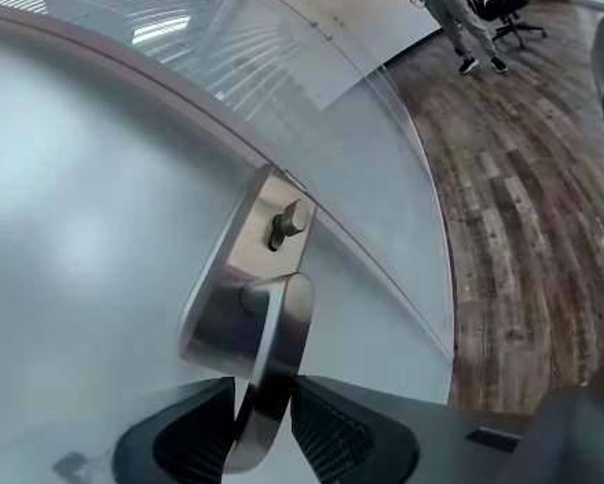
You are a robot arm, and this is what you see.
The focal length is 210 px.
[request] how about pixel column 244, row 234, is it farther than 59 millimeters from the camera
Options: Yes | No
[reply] Yes
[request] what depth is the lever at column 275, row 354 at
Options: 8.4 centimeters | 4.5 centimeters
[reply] 8.4 centimeters
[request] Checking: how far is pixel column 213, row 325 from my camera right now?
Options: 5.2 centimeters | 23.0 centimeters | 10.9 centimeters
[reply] 10.9 centimeters
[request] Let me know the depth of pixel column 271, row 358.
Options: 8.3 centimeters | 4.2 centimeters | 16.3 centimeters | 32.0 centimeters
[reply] 8.3 centimeters
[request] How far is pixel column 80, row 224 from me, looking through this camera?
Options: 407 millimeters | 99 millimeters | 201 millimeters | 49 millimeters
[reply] 99 millimeters
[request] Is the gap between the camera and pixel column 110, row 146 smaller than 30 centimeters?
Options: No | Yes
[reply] Yes
